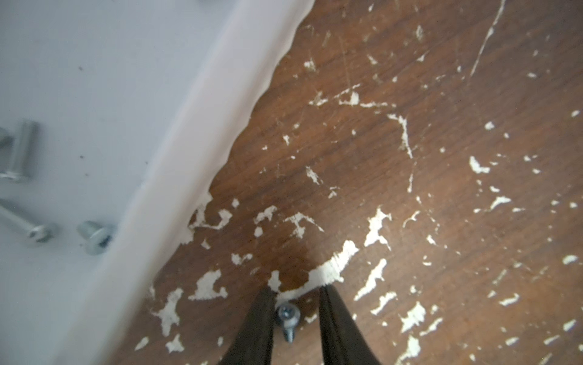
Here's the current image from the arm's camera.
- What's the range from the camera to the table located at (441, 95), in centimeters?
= 9.6
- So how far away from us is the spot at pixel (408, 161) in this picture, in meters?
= 0.097
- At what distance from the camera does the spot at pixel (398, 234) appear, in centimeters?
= 10.1
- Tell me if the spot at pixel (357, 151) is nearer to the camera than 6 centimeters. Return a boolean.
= False
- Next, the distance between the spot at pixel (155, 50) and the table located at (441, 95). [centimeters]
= 12.5
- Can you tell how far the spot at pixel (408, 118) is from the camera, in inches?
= 3.8
